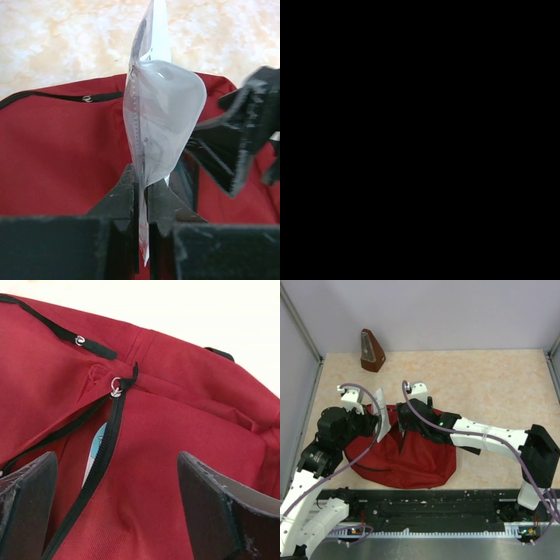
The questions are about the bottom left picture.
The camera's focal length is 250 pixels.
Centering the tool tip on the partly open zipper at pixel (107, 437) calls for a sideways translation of 0.006m to the left.
